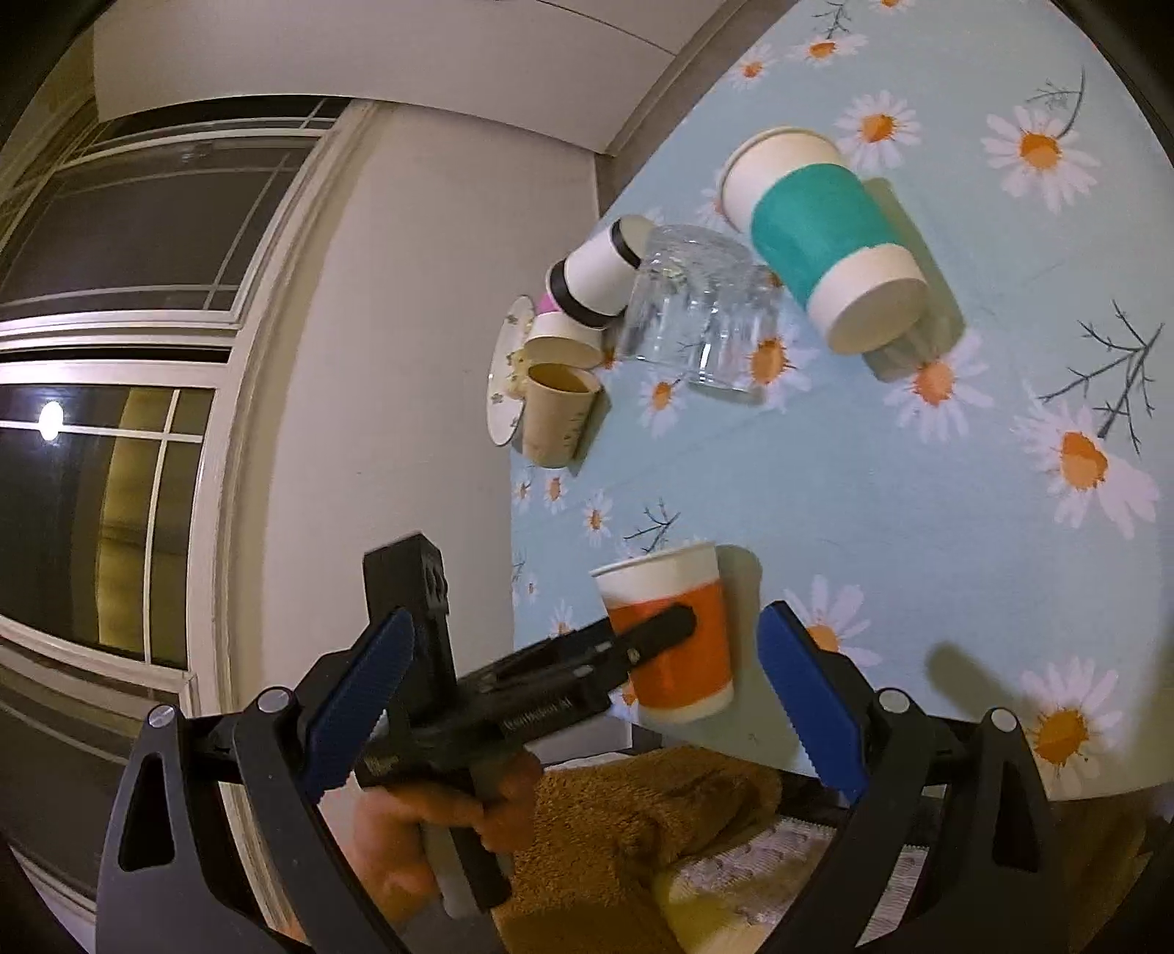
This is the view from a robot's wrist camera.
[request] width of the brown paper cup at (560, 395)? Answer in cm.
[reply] I'd put it at 5.8 centimetres.
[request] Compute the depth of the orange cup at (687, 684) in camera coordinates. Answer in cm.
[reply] Maybe 20.8 centimetres.
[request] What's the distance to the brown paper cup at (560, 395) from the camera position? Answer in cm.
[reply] The brown paper cup at (560, 395) sits about 38.8 centimetres away.
